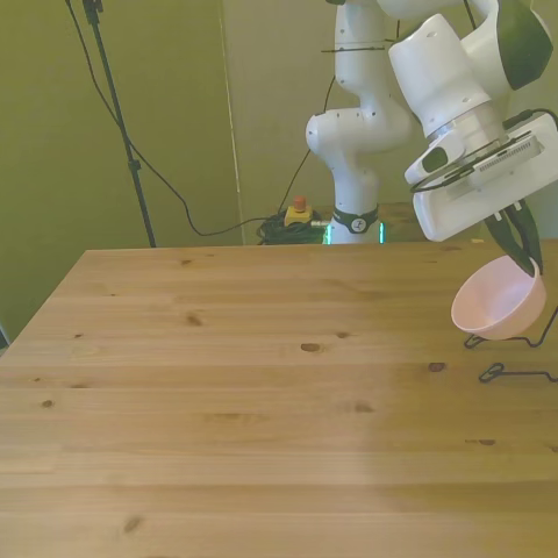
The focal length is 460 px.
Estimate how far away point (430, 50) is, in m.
0.536
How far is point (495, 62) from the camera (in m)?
0.578
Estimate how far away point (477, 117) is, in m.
0.537
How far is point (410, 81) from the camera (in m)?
0.558
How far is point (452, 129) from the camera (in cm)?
54.6
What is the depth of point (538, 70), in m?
0.576
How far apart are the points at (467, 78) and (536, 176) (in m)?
0.146
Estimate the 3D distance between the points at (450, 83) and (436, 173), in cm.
10.4
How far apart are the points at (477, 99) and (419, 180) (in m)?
0.111
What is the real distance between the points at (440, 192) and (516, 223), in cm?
10.4
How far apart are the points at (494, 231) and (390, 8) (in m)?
0.413
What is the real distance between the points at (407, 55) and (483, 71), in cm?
11.3
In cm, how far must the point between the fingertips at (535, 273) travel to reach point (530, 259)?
2.4
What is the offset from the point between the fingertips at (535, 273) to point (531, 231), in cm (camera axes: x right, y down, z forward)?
-1.2, -5.2, -1.5
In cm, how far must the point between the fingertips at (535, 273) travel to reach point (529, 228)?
6.0
